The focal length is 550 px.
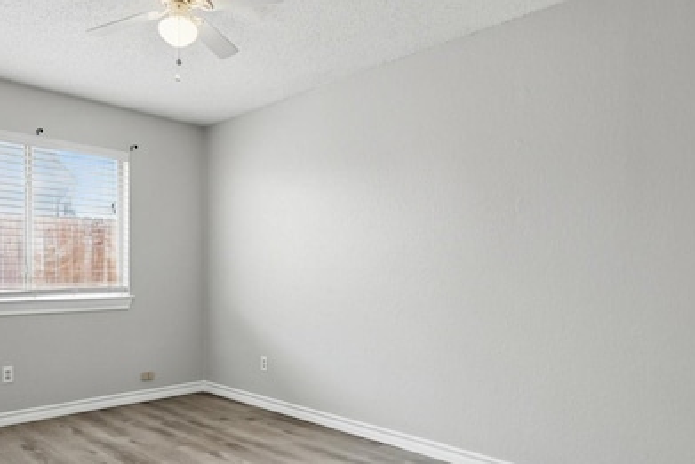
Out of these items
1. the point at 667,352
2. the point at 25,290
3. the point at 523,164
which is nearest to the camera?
the point at 667,352

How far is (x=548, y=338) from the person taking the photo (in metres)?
3.06

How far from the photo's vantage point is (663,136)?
9.18 ft

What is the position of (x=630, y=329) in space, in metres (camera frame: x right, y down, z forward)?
(1.32, 0.48, 2.82)

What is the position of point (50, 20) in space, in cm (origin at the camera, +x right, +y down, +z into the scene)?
(-166, -118, 294)

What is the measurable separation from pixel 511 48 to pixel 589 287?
4.46 feet

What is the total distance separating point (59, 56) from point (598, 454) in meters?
3.85

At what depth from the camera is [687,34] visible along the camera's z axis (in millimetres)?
2783

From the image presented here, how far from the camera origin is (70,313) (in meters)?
4.05

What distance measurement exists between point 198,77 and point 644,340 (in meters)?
3.14

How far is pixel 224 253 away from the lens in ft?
16.2

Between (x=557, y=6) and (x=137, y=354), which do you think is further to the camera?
(x=137, y=354)

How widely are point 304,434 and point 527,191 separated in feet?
7.04

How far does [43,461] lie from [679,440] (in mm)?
3307

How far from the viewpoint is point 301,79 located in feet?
13.5

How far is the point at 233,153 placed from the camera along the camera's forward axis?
4.94m

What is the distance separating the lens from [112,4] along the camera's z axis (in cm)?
283

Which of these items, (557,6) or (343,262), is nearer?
(557,6)

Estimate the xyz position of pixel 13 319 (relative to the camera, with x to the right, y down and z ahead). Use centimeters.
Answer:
(-248, 64, 371)

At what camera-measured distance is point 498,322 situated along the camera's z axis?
3237 millimetres

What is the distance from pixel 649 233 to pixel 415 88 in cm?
161

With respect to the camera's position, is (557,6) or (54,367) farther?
(54,367)

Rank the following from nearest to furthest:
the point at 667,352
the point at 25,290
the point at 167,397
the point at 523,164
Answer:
the point at 667,352
the point at 523,164
the point at 25,290
the point at 167,397
